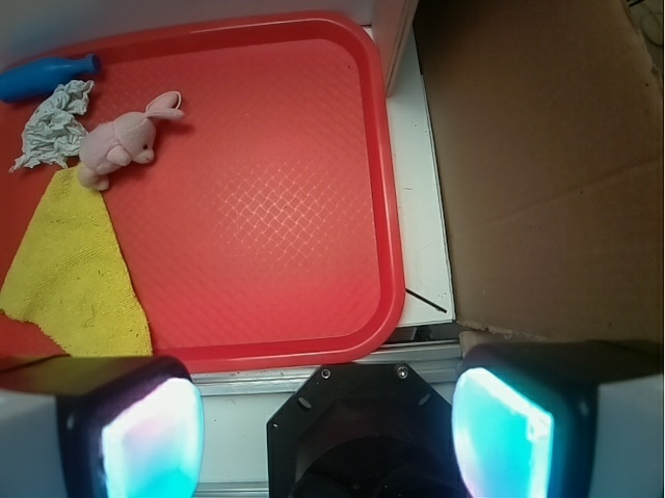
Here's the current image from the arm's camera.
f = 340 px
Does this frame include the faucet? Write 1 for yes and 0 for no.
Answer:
0
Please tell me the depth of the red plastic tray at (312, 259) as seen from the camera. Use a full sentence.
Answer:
Judging by eye, the red plastic tray at (312, 259) is 0.293 m from the camera.
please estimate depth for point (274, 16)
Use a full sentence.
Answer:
From where the picture was taken, point (274, 16) is about 0.304 m away.
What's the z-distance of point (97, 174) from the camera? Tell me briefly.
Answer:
The camera sees point (97, 174) at a depth of 0.277 m.
